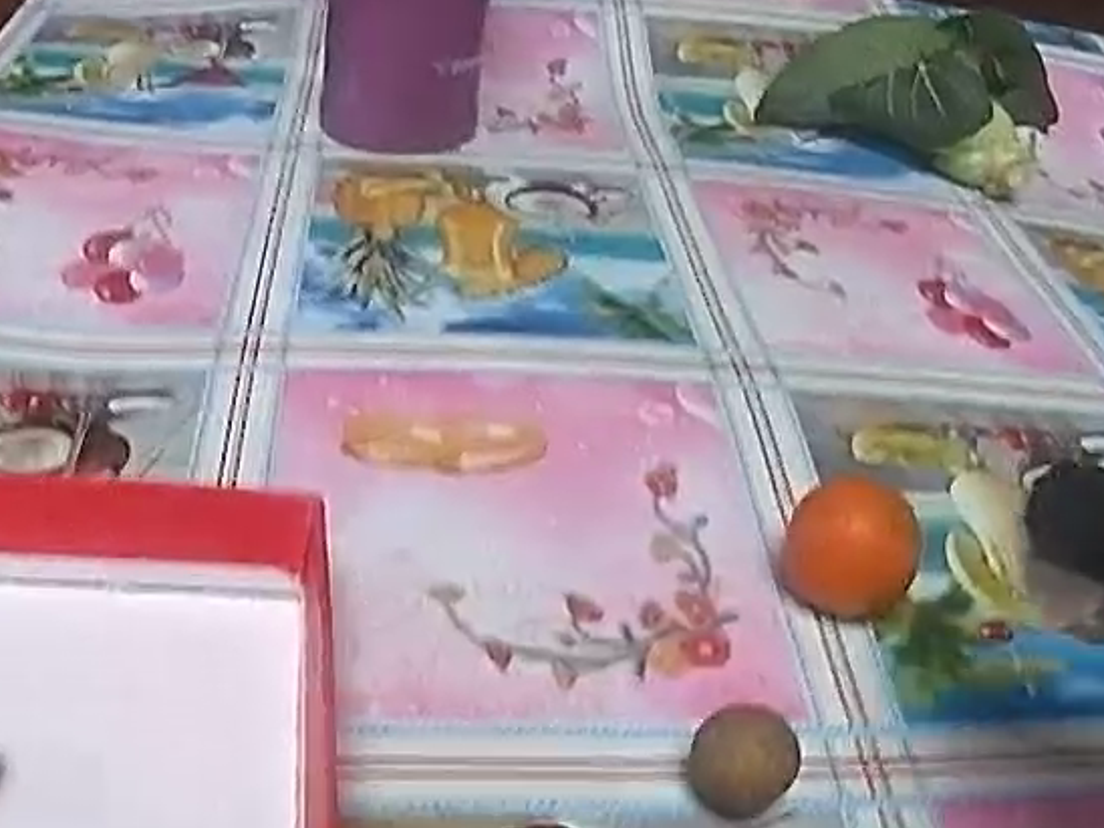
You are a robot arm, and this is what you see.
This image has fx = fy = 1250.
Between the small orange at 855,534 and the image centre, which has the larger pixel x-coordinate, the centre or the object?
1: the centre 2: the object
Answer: 2: the object
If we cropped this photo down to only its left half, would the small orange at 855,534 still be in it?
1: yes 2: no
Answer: 2: no
